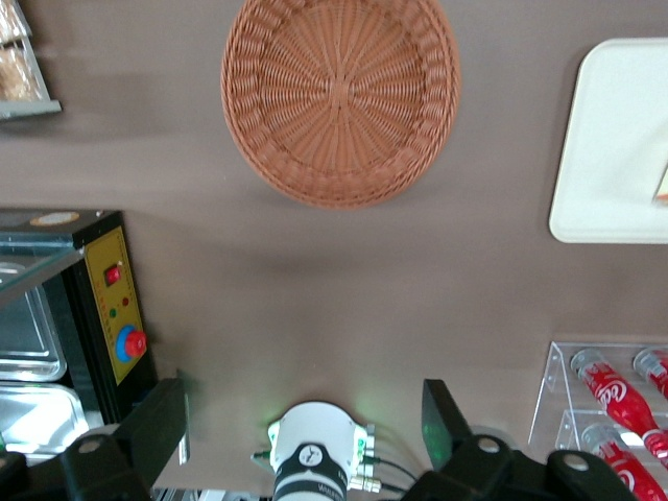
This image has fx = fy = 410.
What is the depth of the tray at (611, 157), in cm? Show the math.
True span ≈ 27.5 cm
Opposite edges: (607, 41), (607, 243)
Span in the image = 243 − 41 = 202 px
Distance from the camera = focal length × true span / span in the image = 410 × 27.5 / 202 = 55.8 cm
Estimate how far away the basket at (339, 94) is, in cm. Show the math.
True span ≈ 29.2 cm
Opposite edges: (222, 104), (457, 104)
Span in the image = 457 − 222 = 235 px
Distance from the camera = focal length × true span / span in the image = 410 × 29.2 / 235 = 50.9 cm
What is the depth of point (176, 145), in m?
0.589
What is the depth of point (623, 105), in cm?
52.9
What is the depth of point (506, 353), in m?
0.688
